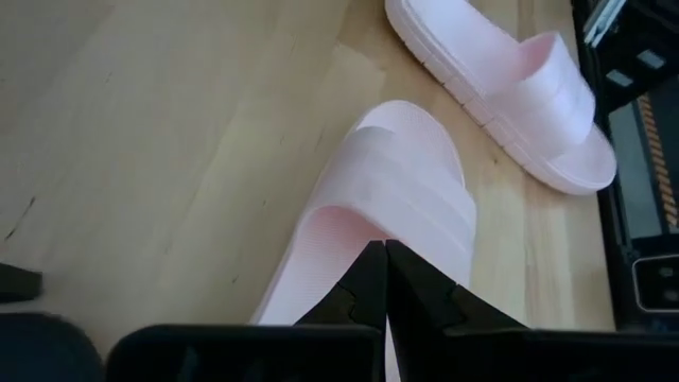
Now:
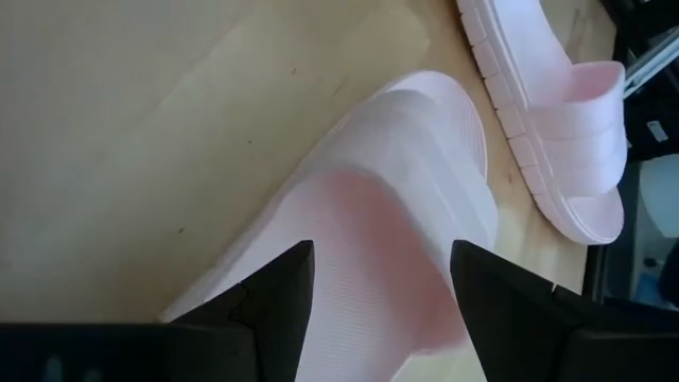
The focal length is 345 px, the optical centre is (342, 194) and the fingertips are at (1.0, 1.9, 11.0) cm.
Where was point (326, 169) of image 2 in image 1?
[315, 208]
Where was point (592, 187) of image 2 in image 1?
[566, 143]
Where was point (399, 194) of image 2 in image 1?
[367, 212]
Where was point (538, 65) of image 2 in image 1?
[486, 57]
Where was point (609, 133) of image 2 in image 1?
[562, 93]
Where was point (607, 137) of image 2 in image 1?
[561, 98]
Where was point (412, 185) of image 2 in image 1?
[376, 202]
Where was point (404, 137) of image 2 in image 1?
[367, 166]
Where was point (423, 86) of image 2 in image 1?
[381, 117]
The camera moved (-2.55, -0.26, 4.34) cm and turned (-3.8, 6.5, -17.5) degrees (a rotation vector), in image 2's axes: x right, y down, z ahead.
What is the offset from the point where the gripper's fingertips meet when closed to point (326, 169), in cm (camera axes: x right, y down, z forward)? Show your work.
Match in image 1: (315, 208)
Lens distortion: small
Without the rotation = (315, 208) rotated by (3.8, -6.5, 17.5) degrees = (276, 171)
Parallax in x = 276 - 326 = -50 px
Pixels from centre = 276 - 342 = -66 px
Depth = (focal length * move right - pixels from centre * move ahead) / parallax = (345 * (-2.55) - (-66) * 4.34) / (-50) = (-879.75 - (-286.44)) / (-50) = -593.31 / (-50) = 11.9 cm
Right of the camera = (x - centre x) * depth / focal length = (326 - 342) * 11.9 / 345 = -0.6 cm
Down from the camera = (y - centre y) * depth / focal length = (169 - 194) * 11.9 / 345 = -0.9 cm
From the fingertips = (right, down, depth) - fingertips = (-0.6, -0.9, 11.9) - (1.0, 1.9, 11.0) = (-1.6, -2.8, 0.9) cm
Is that point where the fingertips would close? no
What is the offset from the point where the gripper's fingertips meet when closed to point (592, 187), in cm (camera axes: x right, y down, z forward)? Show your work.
Match in image 1: (566, 143)
Lens distortion: small
Without the rotation = (566, 143) rotated by (3.8, -6.5, 17.5) degrees = (523, 184)
Parallax in x = 523 - 592 = -69 px
Pixels from centre = 523 - 342 = 181 px
Depth = (focal length * move right - pixels from centre * move ahead) / parallax = (345 * (-2.55) - 181 * 4.34) / (-69) = (-879.75 - 785.54) / (-69) = -1665.29 / (-69) = 24.1 cm
Right of the camera: about 17.7 cm
Down from the camera: about -0.5 cm
From the fingertips = (right, down, depth) - fingertips = (17.7, -0.5, 24.1) - (1.0, 1.9, 11.0) = (16.7, -2.4, 13.1) cm
Is that point where the fingertips would close? no
